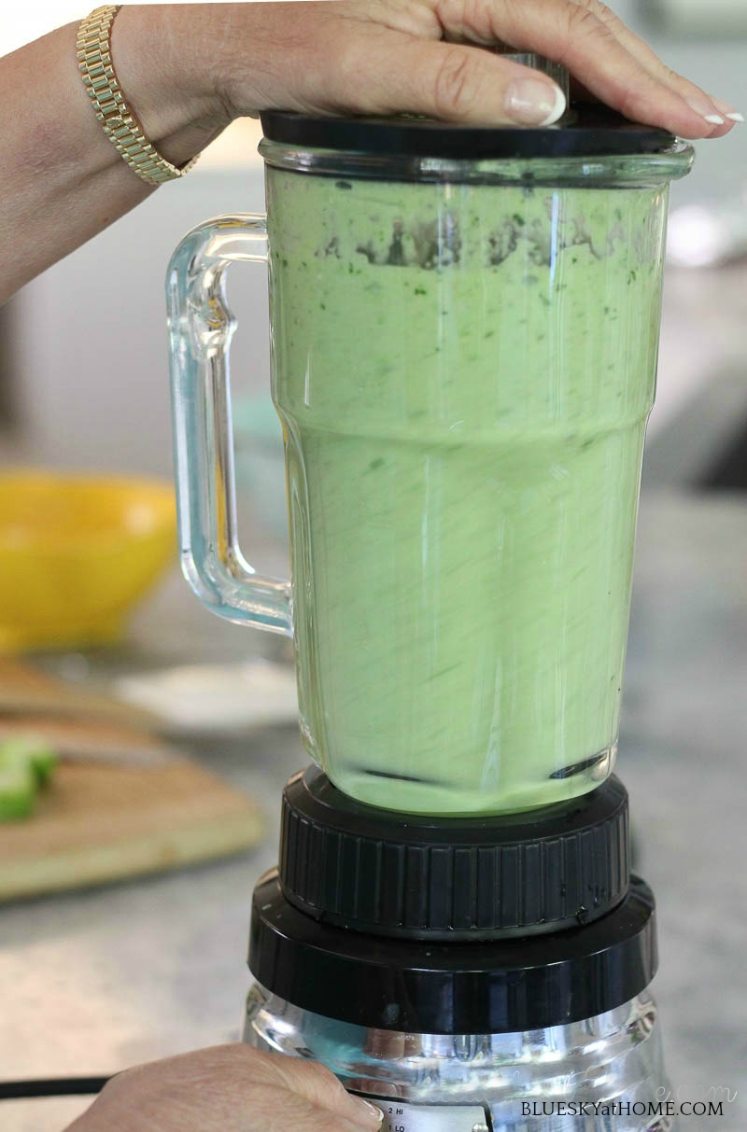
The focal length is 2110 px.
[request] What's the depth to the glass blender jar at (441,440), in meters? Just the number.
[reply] 0.604
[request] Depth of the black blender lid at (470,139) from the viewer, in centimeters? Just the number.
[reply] 57.6
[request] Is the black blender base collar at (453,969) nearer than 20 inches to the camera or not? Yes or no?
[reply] no
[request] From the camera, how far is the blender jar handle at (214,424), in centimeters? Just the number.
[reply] 69.0
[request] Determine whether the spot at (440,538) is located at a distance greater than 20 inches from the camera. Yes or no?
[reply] yes
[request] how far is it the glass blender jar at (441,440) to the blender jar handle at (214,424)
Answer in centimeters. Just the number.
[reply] 11.2
